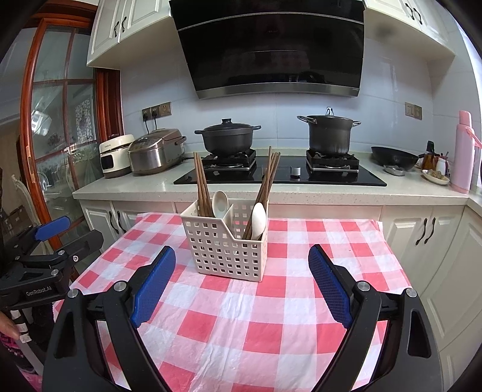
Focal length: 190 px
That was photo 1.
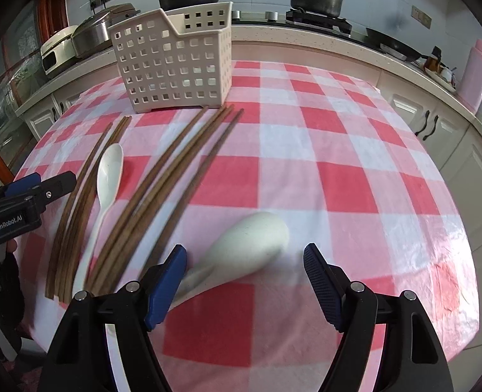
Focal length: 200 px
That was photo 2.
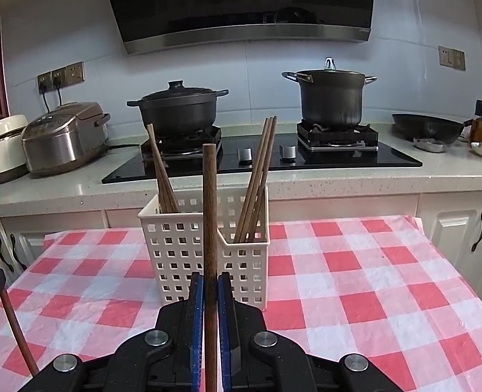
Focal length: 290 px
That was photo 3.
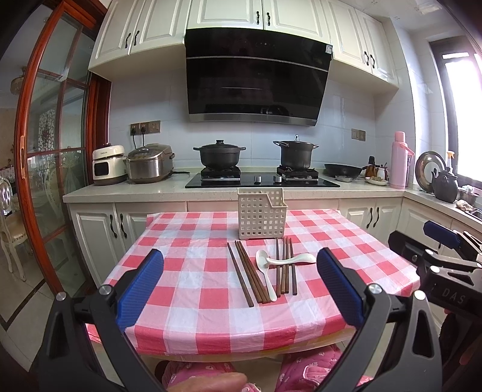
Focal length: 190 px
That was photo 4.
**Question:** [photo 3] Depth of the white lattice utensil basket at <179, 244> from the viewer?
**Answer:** Approx. 12.8 in.

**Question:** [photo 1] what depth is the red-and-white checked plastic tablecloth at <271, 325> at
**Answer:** Approx. 9.8 in.

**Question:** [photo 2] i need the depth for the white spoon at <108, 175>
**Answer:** Approx. 6.1 in.

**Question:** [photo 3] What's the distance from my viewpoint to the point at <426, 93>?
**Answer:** Approx. 40.9 in.

